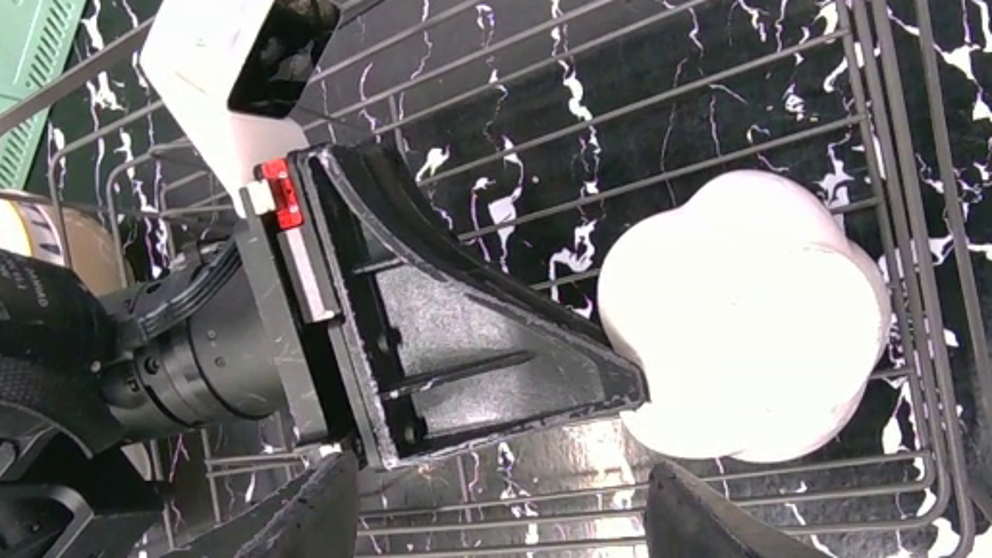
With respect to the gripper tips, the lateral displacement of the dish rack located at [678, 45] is 75 mm right.
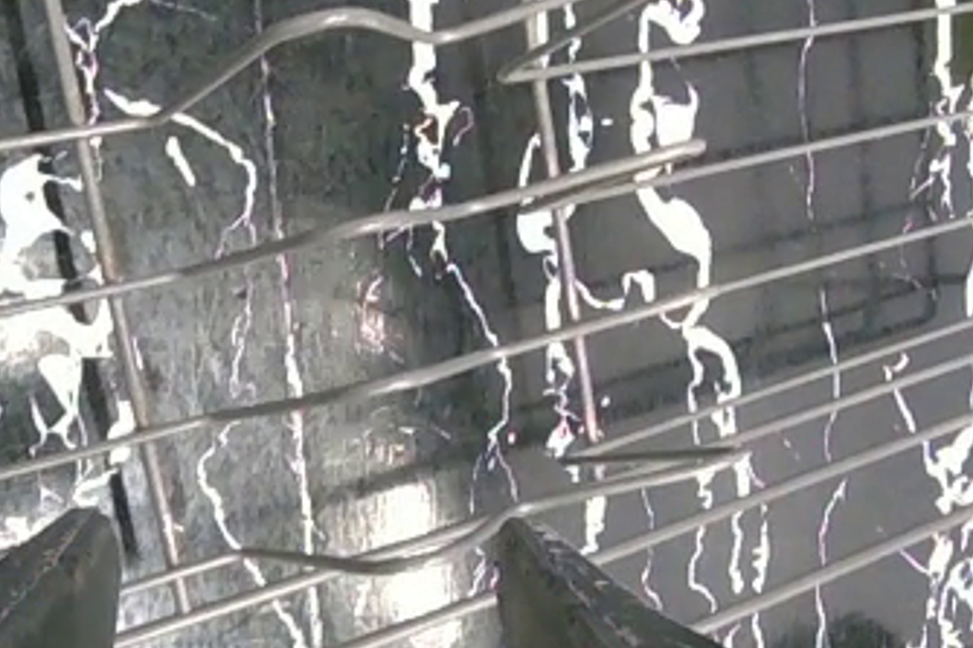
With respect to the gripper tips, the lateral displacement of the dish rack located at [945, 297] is 201 mm right.
